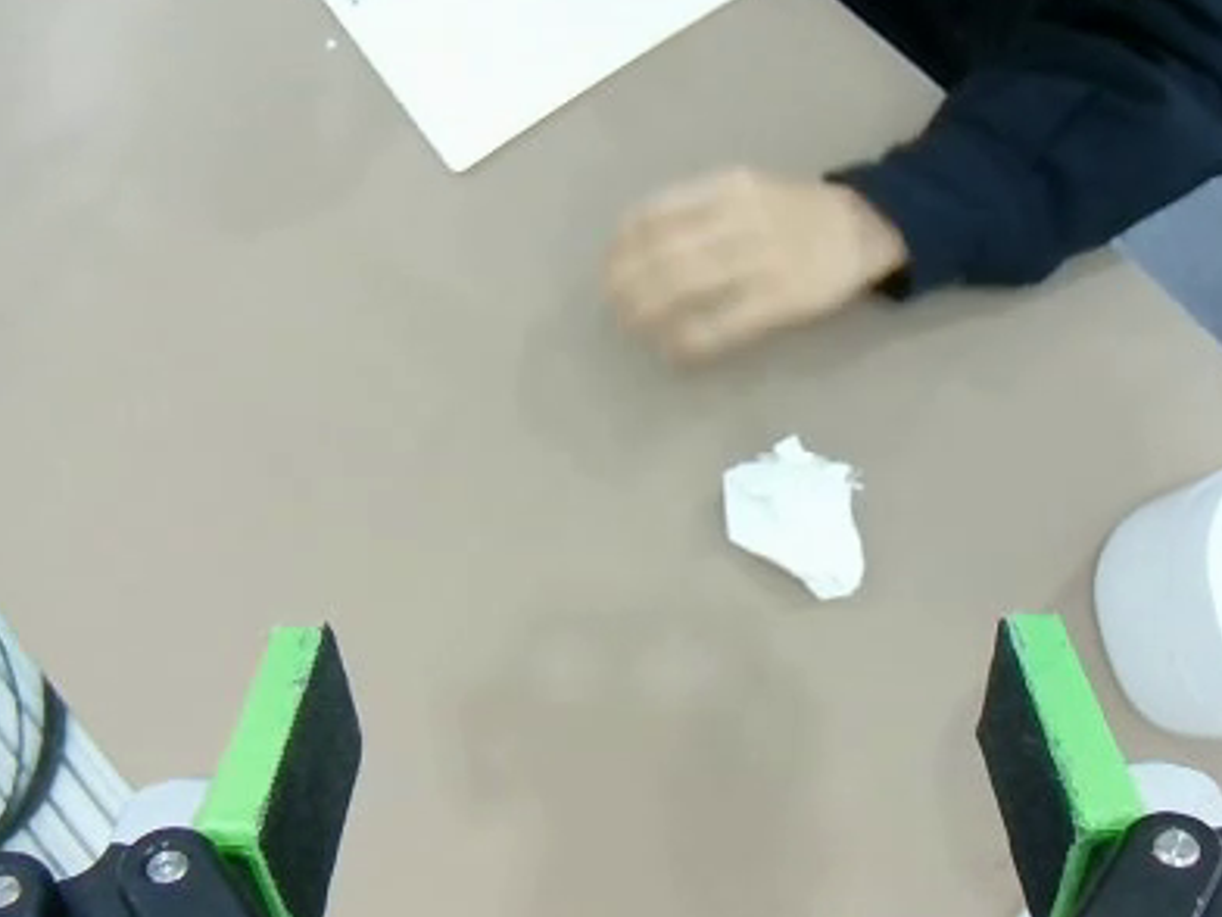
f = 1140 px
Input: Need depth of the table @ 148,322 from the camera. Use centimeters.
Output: 57 cm
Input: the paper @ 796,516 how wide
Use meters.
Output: 0.07 m
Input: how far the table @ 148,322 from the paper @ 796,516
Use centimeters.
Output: 37 cm
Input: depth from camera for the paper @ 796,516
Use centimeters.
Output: 57 cm
